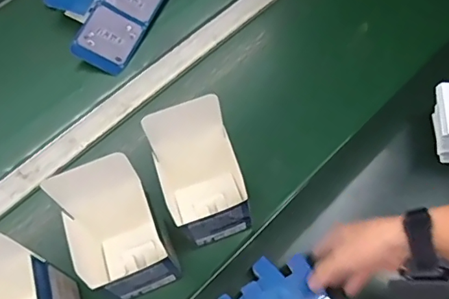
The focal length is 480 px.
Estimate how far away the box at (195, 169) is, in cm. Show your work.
Opposite edges: (176, 104), (219, 240)
Real size ~ 16.2 cm
Size in pixels = sqrt((219 - 176)**2 + (240 - 104)**2) = 143 px
Depth = focal length * real size / size in pixels = 480 * 16.2 / 143 = 54.4 cm
